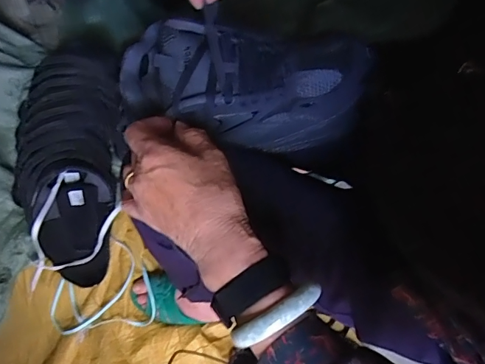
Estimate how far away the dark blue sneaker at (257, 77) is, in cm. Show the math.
Edge pixels: (120, 71), (359, 100)
True size across the line of sight ~ 24.0 cm
Size in pixels = sqrt((359 - 120)**2 + (100 - 71)**2) = 241 px
Focal length ~ 430 px
Distance from the camera = focal length * true size / size in pixels = 430 * 24.0 / 241 = 42.8 cm
